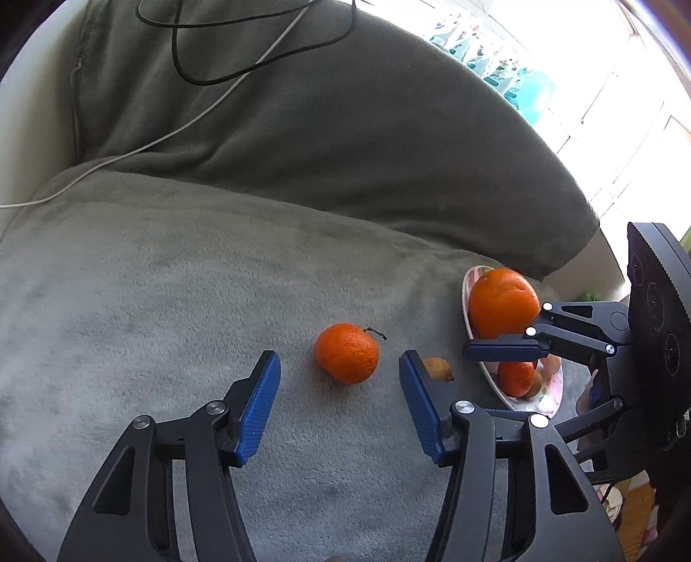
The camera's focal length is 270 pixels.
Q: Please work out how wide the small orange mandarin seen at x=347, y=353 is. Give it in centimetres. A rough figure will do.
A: Measured across, the small orange mandarin seen at x=347, y=353 comes to 4 cm.
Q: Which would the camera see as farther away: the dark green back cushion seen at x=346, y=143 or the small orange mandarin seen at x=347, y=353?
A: Ranking the dark green back cushion seen at x=346, y=143 and the small orange mandarin seen at x=347, y=353 by depth, the farther comes out as the dark green back cushion.
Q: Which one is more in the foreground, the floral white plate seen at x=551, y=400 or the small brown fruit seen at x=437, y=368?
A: Between the floral white plate seen at x=551, y=400 and the small brown fruit seen at x=437, y=368, the lens is nearest to the small brown fruit.
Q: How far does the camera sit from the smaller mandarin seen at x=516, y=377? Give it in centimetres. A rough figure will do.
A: Along the camera's viewing axis, the smaller mandarin seen at x=516, y=377 is 18 cm out.
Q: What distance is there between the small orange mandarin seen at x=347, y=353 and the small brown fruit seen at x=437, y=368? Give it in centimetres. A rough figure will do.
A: The 3D distance between the small orange mandarin seen at x=347, y=353 and the small brown fruit seen at x=437, y=368 comes to 7 cm.
